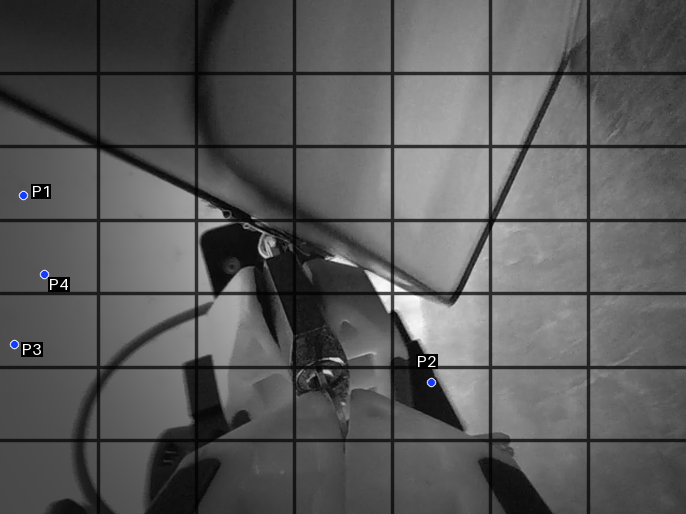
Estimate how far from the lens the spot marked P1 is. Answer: 27.4 inches
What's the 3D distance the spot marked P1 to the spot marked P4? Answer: 5.4 inches
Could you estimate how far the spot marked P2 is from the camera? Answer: 6.6 inches
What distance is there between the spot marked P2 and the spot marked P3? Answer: 32.5 inches
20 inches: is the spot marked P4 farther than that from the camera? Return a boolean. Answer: true
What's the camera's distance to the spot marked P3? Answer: 28.2 inches
